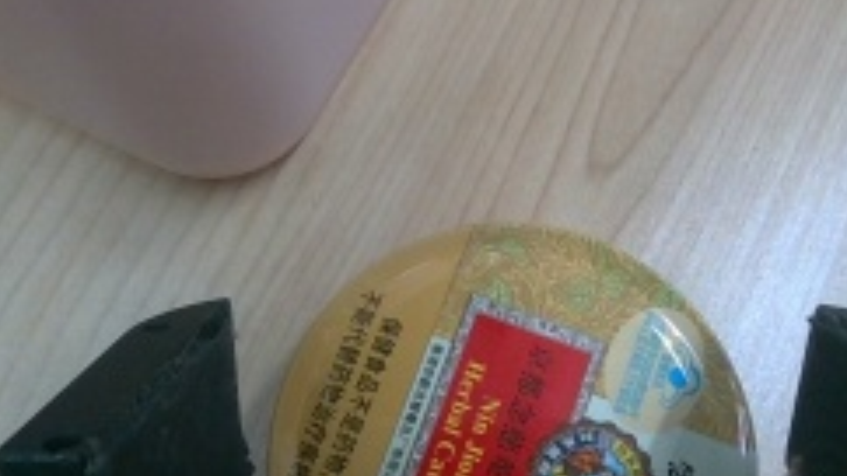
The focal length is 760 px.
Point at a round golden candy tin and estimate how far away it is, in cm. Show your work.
Position in the image: (512, 456)
Endpoints: (271, 472), (754, 472)
Size in the image = 754 - 271 = 483 px
True size ≈ 6.3 cm
Distance = focal length * true size / size in the image = 760 * 6.3 / 483 = 9.9 cm
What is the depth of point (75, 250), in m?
0.137
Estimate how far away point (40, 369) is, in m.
0.132
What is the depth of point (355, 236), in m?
0.139
